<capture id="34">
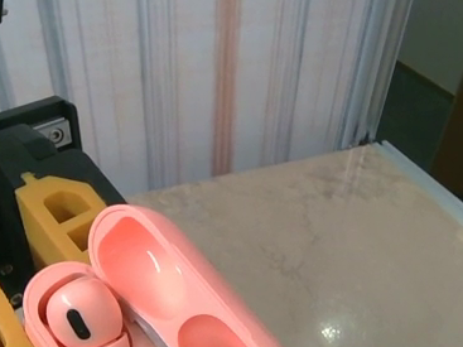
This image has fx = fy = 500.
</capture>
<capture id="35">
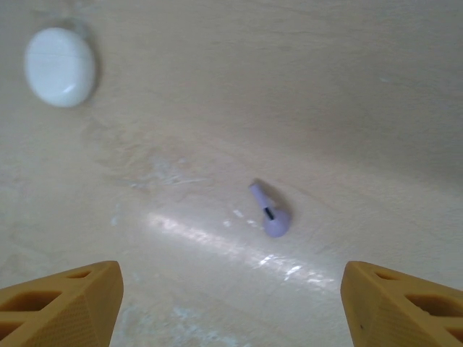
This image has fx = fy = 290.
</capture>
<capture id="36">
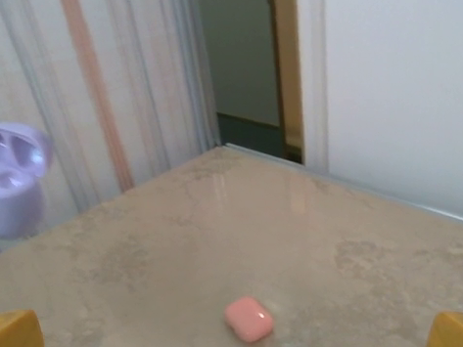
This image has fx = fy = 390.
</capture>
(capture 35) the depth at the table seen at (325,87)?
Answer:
roughly 14.8 cm
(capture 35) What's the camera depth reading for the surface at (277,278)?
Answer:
roughly 17.3 cm
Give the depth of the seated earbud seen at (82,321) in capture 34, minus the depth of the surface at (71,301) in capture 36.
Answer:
-44.2 cm
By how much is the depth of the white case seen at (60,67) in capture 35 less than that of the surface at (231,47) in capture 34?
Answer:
52.5 cm
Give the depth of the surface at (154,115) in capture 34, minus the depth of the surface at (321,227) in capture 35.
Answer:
55.2 cm
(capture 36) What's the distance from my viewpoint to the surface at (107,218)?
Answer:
roughly 73.6 cm
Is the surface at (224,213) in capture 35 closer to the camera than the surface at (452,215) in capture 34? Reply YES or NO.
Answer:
YES
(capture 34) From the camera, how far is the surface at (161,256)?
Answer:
roughly 11.0 cm
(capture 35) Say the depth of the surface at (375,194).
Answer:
roughly 14.8 cm
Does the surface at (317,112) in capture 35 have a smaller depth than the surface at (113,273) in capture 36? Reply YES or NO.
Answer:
YES
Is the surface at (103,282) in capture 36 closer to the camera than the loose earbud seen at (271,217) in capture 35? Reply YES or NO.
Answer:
NO
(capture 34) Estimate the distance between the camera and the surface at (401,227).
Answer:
roughly 65.7 cm
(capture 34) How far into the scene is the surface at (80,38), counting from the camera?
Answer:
roughly 61.3 cm
